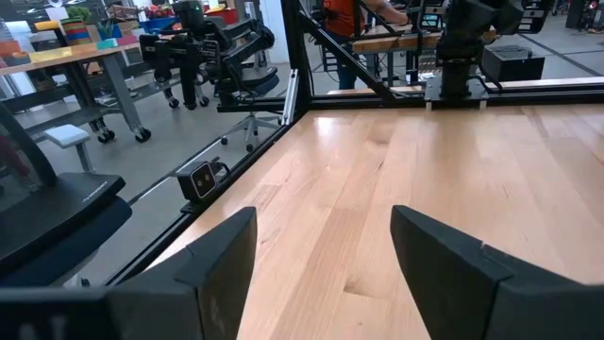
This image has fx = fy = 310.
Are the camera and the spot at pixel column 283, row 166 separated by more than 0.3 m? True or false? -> true
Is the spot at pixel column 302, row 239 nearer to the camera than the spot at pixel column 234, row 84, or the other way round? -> the spot at pixel column 302, row 239
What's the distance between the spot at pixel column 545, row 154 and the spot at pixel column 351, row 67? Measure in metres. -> 0.428 m
